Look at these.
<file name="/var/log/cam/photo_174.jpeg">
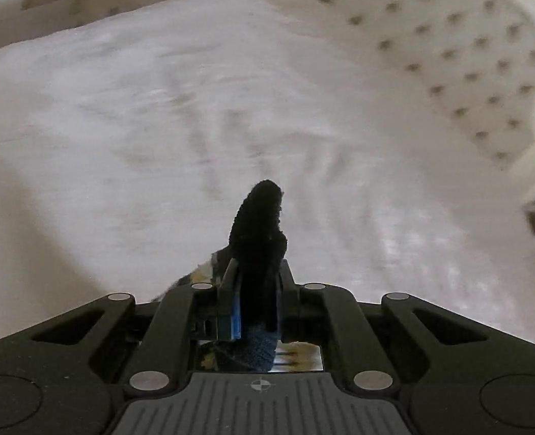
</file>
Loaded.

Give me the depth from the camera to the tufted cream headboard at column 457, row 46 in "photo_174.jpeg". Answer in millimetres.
Roughly 1342mm
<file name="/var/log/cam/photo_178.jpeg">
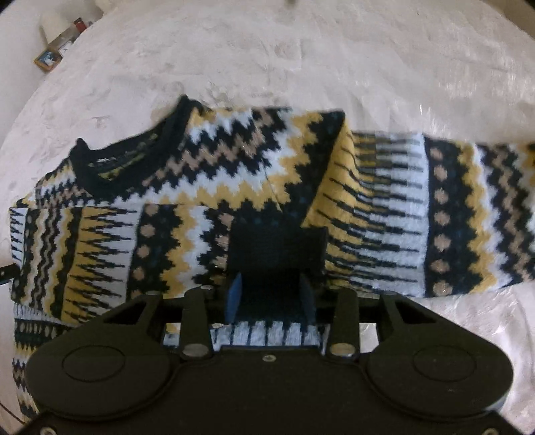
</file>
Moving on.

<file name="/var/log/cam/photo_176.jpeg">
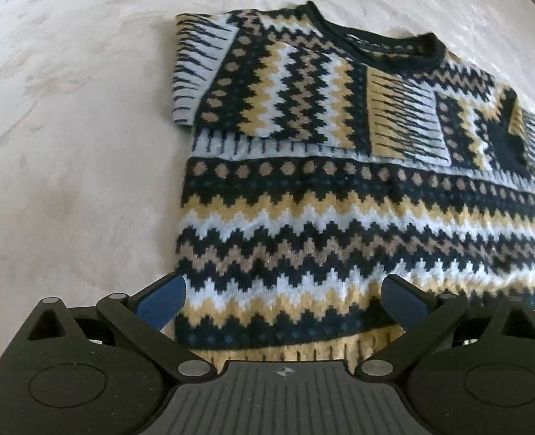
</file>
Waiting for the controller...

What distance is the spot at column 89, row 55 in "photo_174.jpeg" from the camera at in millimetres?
Roughly 526mm
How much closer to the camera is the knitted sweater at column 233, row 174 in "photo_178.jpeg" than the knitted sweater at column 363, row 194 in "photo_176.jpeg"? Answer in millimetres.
82mm
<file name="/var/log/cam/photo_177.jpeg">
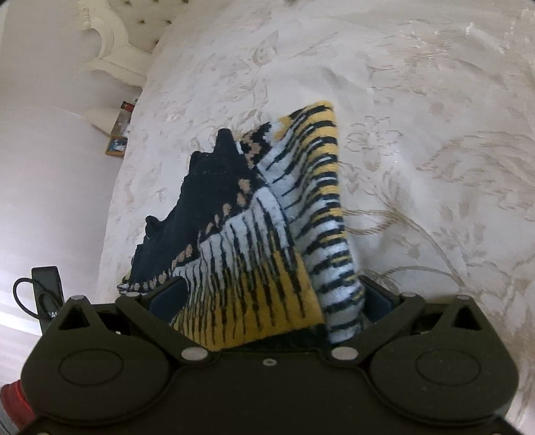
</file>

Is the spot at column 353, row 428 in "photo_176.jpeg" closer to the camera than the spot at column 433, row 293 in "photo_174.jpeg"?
Yep
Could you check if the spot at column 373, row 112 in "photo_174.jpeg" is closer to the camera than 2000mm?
Yep
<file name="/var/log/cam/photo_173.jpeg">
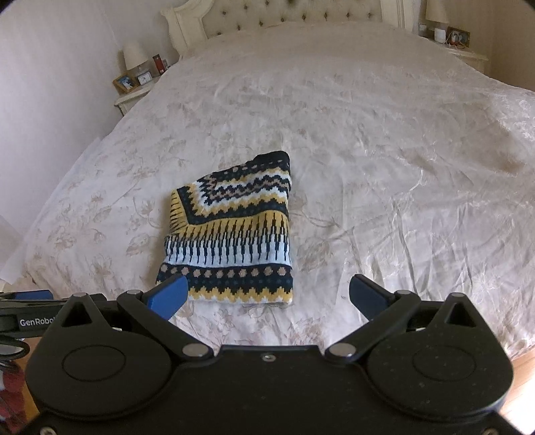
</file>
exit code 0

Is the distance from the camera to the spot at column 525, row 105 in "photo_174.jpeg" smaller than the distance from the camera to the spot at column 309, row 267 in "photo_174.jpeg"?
Nope
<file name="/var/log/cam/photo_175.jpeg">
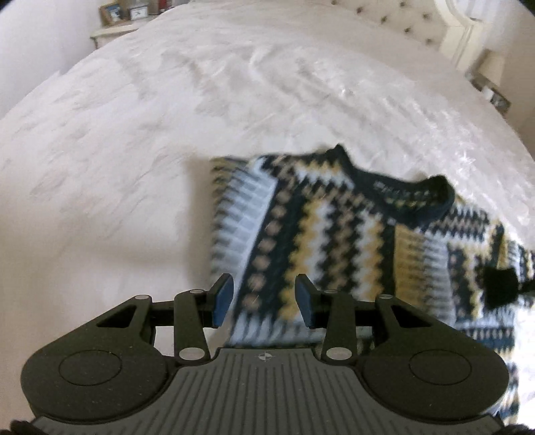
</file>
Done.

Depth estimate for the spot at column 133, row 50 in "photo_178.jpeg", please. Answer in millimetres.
Roughly 273mm
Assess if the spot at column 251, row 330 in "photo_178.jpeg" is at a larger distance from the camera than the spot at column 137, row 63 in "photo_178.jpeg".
Nope
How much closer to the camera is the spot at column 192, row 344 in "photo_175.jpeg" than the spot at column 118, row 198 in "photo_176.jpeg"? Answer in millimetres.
145mm
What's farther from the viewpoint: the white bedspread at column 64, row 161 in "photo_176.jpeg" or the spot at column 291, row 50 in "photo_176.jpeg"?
The spot at column 291, row 50 in "photo_176.jpeg"
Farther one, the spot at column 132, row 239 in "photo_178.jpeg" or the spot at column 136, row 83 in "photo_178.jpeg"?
The spot at column 136, row 83 in "photo_178.jpeg"
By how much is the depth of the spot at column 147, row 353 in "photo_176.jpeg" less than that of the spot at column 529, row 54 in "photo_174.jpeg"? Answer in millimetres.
1185mm
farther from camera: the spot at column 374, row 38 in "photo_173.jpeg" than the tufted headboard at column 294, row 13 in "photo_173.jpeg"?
Nope
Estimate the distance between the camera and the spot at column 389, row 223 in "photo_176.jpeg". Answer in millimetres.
Roughly 224mm
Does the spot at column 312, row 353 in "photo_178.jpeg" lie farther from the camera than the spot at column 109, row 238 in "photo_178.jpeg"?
Nope
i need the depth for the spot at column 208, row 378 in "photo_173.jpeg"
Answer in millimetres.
Roughly 48mm
